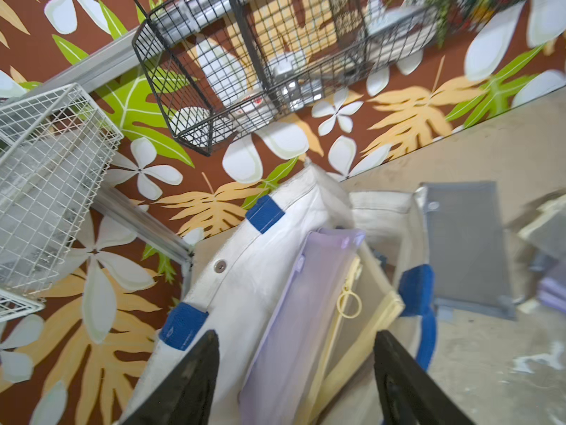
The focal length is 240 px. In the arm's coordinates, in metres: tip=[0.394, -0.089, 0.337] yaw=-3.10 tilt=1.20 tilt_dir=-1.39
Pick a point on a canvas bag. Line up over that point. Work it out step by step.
Canvas bag: pixel (249, 265)
Where the gripper would land: (376, 402)
Offset right in the picture ≈ -0.113 m
Offset up in the picture ≈ 0.124 m
Picture right, in the arm's axes = (cos(yaw), sin(yaw)) = (cos(-3.10), sin(-3.10)) = (-0.999, -0.042)
Picture up, in the arm's axes = (-sin(yaw), cos(yaw)) = (0.042, -0.999)
Move = offset right × picture right + offset up × picture up = -0.113 × (-0.999, -0.042) + 0.124 × (0.042, -0.999) = (0.118, -0.119) m
New position = tip + move = (0.394, -0.089) + (0.118, -0.119) = (0.512, -0.208) m
Distance to move = √(0.118² + (-0.119)²) = 0.168 m
Already lined up (within 0.02 m)? 0.168 ≥ 0.02, so no
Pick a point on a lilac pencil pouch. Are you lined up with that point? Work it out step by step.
Lilac pencil pouch: pixel (288, 295)
Where the gripper would land: (376, 402)
Offset right in the picture ≈ -0.073 m
Offset up in the picture ≈ 0.096 m
Picture right, in the arm's axes = (cos(yaw), sin(yaw)) = (cos(-3.10), sin(-3.10)) = (-0.999, -0.042)
Picture up, in the arm's axes = (-sin(yaw), cos(yaw)) = (0.042, -0.999)
Move = offset right × picture right + offset up × picture up = -0.073 × (-0.999, -0.042) + 0.096 × (0.042, -0.999) = (0.077, -0.093) m
New position = tip + move = (0.394, -0.089) + (0.077, -0.093) = (0.471, -0.182) m
Distance to move = √(0.077² + (-0.093)²) = 0.121 m
Lined up (within 0.02 m)? 0.121 ≥ 0.02, so no
